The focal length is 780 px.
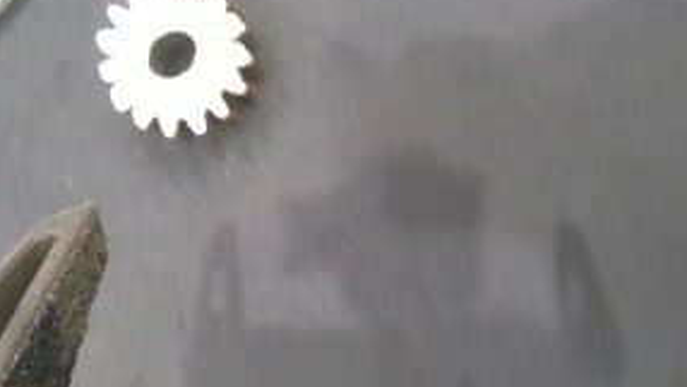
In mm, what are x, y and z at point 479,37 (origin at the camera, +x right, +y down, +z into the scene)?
(41, -47, 241)

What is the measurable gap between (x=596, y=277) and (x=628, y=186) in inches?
1.14

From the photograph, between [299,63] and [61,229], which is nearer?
[61,229]

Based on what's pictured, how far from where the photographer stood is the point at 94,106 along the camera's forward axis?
0.249 meters

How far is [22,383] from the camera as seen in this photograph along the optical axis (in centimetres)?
9.3

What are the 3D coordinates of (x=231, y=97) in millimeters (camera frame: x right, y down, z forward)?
(-35, -29, 246)

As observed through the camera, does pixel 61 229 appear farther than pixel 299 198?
No

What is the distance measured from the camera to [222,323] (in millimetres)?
246

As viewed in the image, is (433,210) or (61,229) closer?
(61,229)

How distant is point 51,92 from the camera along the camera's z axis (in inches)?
9.84

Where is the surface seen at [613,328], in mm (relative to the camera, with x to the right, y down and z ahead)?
(83, 42, 238)

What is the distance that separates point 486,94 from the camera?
0.790 feet

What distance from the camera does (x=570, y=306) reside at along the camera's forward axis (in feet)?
0.783

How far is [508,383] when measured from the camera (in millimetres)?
240

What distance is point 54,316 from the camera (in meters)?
0.104

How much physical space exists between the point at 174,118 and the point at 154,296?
2.34 inches

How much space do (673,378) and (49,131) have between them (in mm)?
210

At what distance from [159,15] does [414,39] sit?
76 mm

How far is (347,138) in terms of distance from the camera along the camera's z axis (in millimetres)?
244

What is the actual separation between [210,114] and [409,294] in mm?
84
